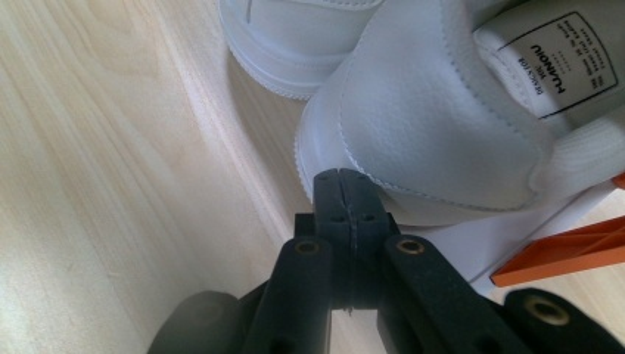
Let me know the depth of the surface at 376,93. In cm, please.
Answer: 8.8
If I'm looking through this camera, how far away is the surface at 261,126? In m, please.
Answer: 0.176
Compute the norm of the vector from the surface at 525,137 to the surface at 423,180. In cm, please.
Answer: 3.0
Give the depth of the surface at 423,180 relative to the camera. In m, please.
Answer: 0.094
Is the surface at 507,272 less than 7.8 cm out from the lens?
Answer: no
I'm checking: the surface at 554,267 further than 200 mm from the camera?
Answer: no
